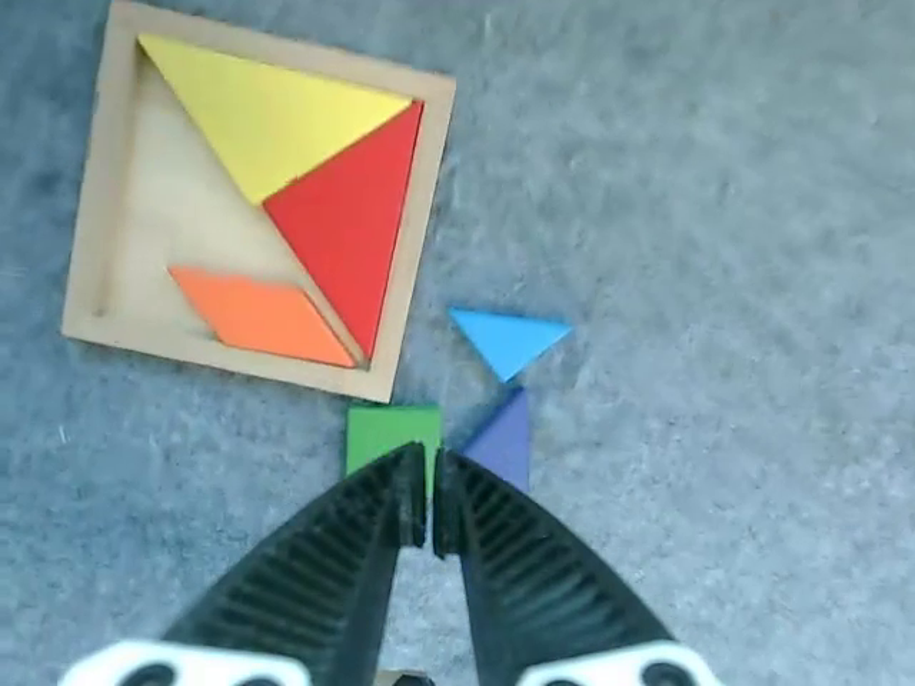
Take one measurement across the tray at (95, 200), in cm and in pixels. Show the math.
True size ≈ 12.1 cm
Edges: (84, 166), (424, 238)
Size in pixels = √((424 - 84)² + (238 - 166)²) = 348 px
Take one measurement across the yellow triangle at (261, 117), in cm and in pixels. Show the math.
True size ≈ 4.5 cm
Edges: (243, 193), (274, 67)
Size in pixels = √((274 - 243)² + (193 - 67)²) = 130 px
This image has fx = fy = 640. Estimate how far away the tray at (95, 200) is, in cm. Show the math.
Distance from the camera = focal length × true size / size in pixels = 640 × 12.1 / 348 = 22.3 cm
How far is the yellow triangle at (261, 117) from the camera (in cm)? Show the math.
Distance from the camera = focal length × true size / size in pixels = 640 × 4.5 / 130 = 22.2 cm
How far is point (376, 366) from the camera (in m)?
0.240
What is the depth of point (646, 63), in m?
0.240
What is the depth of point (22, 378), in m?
0.241
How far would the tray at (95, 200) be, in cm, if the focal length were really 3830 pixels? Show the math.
Distance from the camera = focal length × true size / size in pixels = 3830 × 12.1 / 348 = 133.2 cm
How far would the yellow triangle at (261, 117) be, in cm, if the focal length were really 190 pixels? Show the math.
Distance from the camera = focal length × true size / size in pixels = 190 × 4.5 / 130 = 6.6 cm
